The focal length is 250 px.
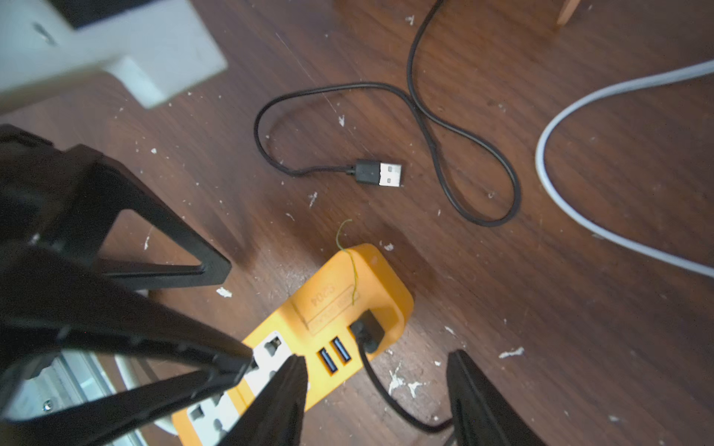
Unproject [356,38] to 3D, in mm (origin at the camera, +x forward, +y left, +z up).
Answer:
(156, 5, 108)

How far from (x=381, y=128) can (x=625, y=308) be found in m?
0.15

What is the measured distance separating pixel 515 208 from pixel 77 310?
0.17m

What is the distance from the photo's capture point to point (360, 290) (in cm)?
12.5

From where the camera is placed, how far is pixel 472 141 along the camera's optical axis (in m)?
0.14

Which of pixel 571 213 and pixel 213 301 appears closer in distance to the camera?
pixel 571 213

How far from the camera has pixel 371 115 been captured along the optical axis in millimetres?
153

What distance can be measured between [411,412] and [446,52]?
194 mm

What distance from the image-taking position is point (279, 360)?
0.14 m

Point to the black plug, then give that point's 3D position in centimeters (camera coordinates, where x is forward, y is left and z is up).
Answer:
(367, 331), at (11.6, -0.1, -4.6)

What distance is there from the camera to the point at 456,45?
0.459ft

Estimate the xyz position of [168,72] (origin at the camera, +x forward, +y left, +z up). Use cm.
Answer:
(7.6, 6.0, 4.3)

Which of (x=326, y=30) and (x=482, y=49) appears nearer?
(x=482, y=49)

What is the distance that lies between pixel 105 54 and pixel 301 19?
13.3cm

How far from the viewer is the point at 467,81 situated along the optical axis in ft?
0.45

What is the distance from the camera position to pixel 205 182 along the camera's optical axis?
0.19m

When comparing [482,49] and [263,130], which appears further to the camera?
[263,130]

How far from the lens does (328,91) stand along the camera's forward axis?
16.0 cm
